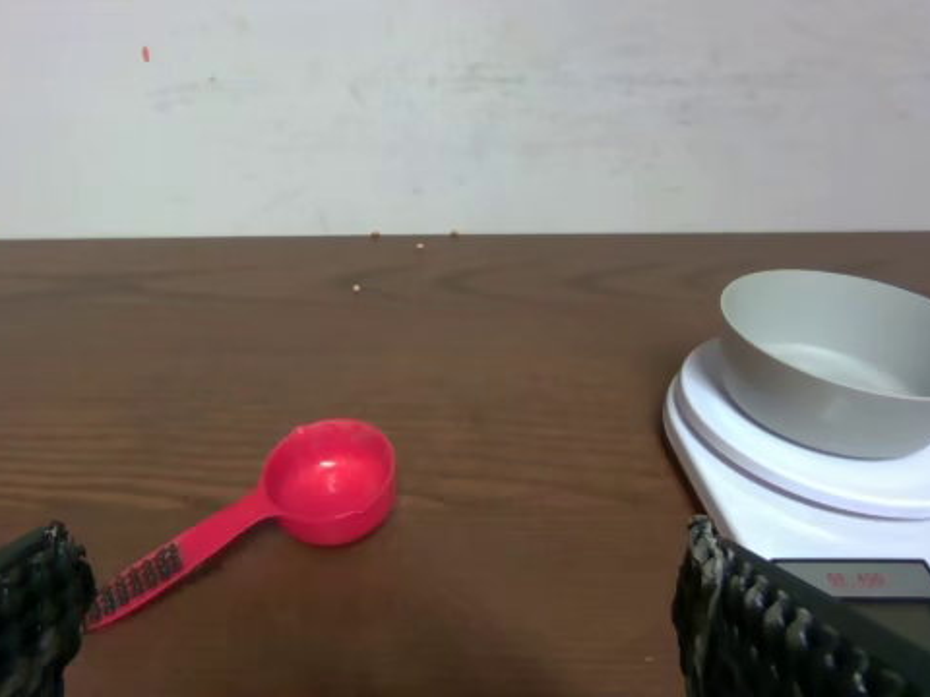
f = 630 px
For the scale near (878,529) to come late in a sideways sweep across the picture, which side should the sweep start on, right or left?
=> Left.
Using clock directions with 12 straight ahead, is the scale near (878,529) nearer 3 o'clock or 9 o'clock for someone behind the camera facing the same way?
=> 3 o'clock.
